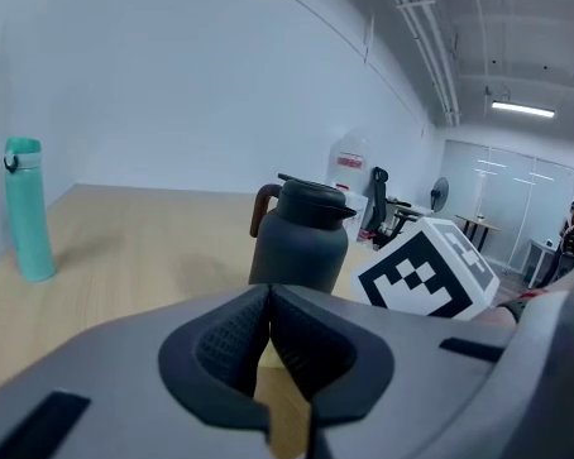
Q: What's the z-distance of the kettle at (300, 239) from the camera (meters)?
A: Its depth is about 0.258 m.
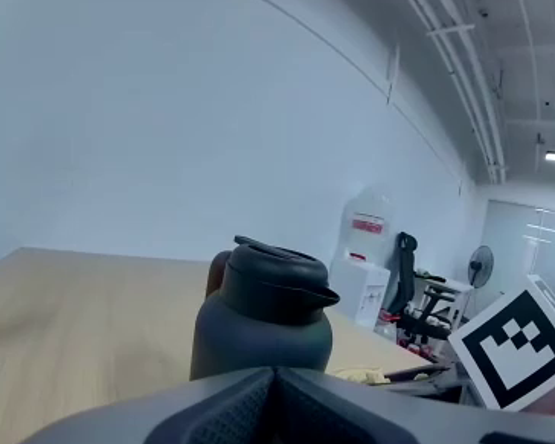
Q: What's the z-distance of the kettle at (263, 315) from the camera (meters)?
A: Its depth is about 0.177 m.
